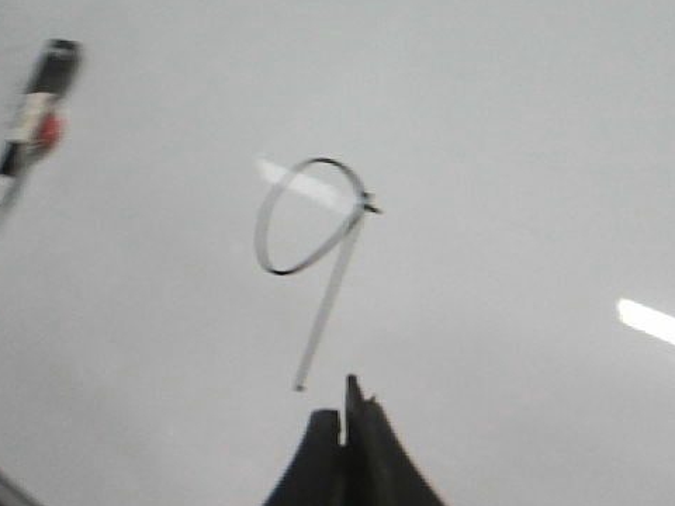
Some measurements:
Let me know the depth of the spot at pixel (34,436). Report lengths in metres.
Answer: 0.498 metres
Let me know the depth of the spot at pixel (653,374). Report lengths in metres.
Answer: 0.338 metres
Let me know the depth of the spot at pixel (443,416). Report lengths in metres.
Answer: 0.381 metres
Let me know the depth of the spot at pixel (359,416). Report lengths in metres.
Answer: 0.108 metres
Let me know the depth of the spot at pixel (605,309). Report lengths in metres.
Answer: 0.353 metres
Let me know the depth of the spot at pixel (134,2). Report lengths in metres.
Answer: 0.519 metres
